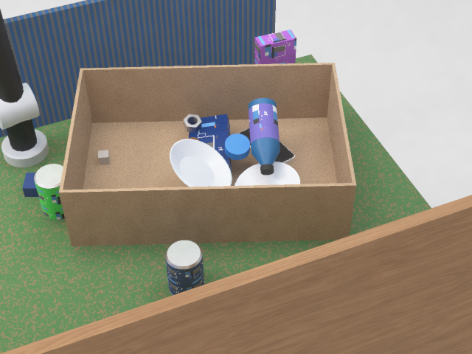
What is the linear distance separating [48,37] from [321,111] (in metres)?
0.755

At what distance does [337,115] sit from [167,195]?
45.3 cm

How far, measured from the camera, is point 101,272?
67.54 inches

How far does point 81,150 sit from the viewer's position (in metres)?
1.872

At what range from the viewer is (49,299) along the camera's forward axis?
1668 mm

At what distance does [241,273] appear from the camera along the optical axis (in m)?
1.097

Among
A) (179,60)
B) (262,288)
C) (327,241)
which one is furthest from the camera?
(179,60)

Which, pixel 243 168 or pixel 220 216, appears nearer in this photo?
pixel 220 216

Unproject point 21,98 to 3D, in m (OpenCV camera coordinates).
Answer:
(-0.481, -0.176, 1.829)

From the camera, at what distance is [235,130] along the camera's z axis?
6.608ft

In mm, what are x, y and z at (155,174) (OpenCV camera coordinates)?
(-189, -6, 1911)

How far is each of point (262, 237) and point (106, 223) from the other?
0.334 meters

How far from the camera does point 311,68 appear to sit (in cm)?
193.2

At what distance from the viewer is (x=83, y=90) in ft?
6.304

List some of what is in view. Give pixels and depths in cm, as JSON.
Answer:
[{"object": "cube", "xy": [103, 157], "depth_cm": 191.7}, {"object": "cylinder", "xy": [237, 147], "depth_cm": 186.0}]

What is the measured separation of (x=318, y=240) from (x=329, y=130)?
13.67 inches

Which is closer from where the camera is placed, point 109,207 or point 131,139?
point 109,207

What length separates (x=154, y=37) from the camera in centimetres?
230.8
